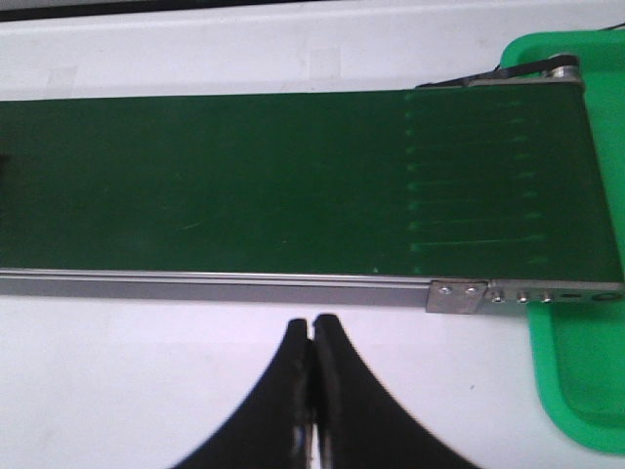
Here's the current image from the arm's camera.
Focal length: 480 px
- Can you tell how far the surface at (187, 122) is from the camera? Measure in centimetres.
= 37.5
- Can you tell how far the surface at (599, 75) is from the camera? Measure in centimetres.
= 42.1
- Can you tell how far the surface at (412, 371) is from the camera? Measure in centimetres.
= 34.4
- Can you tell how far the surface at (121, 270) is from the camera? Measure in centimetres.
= 33.0
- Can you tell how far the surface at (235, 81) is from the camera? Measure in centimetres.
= 47.8
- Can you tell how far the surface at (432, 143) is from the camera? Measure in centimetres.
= 34.0
